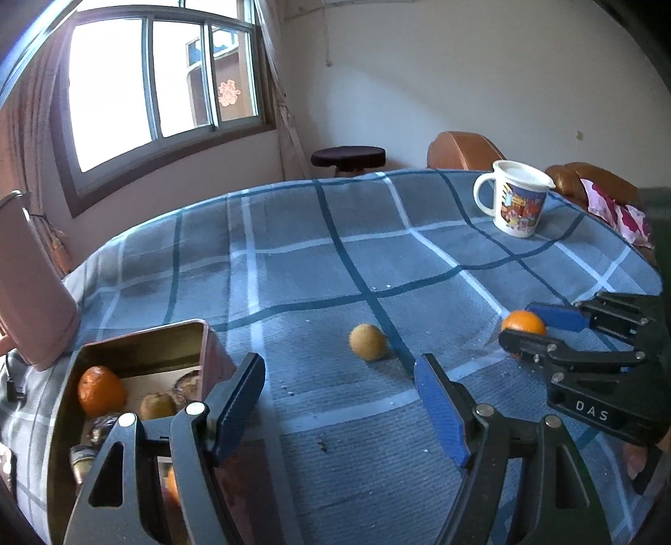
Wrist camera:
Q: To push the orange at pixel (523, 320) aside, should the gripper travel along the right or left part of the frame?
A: Right.
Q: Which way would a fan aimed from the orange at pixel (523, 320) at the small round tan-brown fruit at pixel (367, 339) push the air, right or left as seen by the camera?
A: Left.
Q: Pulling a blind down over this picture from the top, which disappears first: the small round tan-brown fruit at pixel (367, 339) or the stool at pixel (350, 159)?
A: The stool.
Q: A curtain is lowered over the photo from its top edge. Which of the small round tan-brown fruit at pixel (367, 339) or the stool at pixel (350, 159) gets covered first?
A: The stool.
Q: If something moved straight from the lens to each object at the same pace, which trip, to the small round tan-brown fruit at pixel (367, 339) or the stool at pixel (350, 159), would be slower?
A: The stool.
